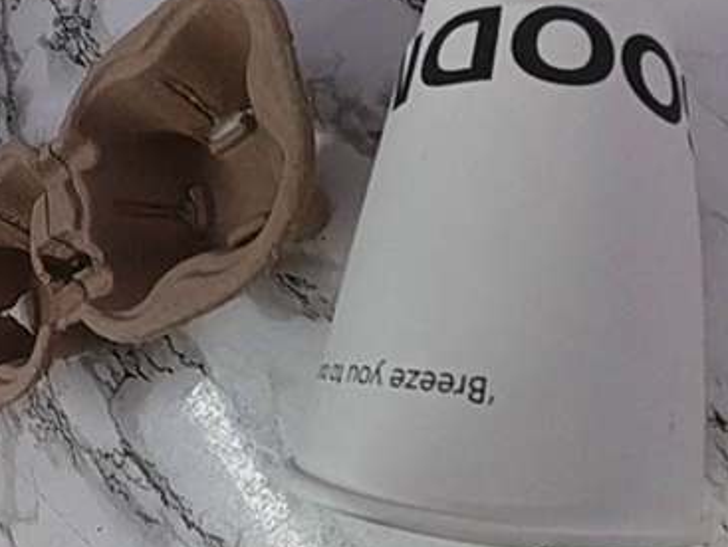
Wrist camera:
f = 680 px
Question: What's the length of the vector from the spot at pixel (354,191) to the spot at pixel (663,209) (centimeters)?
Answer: about 11.9 centimeters

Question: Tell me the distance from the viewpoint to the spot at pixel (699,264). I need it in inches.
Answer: about 4.4 inches

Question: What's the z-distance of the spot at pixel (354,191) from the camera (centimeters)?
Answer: about 21.2 centimeters

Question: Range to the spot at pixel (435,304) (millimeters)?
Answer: about 105 millimeters

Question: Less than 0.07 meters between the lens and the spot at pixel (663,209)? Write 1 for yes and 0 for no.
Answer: 0

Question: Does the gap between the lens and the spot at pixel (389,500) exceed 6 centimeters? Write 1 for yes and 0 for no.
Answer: 1

